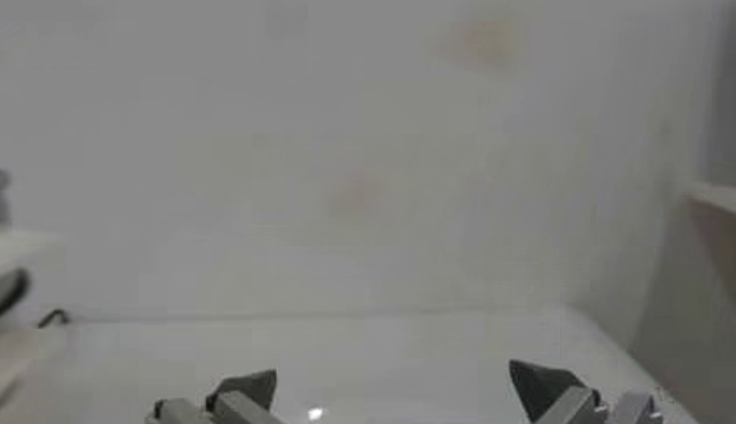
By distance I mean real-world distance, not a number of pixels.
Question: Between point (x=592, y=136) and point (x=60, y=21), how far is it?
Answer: My estimate is 60.7 cm.

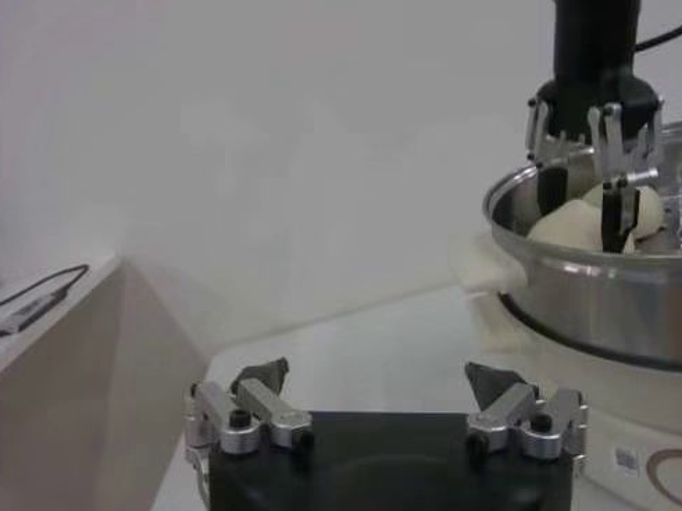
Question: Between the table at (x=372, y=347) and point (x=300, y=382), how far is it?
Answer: My estimate is 10.8 cm.

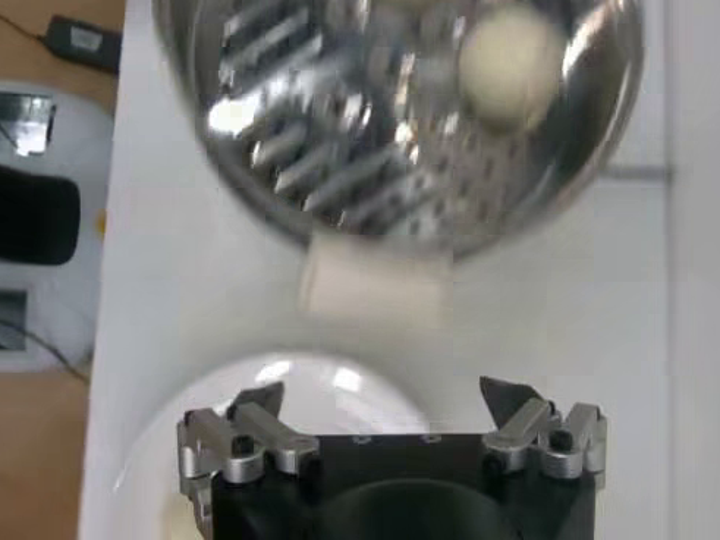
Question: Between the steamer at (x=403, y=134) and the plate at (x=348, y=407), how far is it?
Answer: My estimate is 25.7 cm.

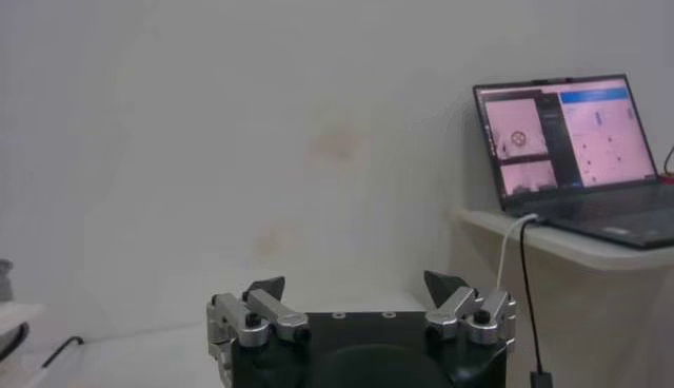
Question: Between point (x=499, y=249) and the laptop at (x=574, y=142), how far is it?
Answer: My estimate is 25.9 cm.

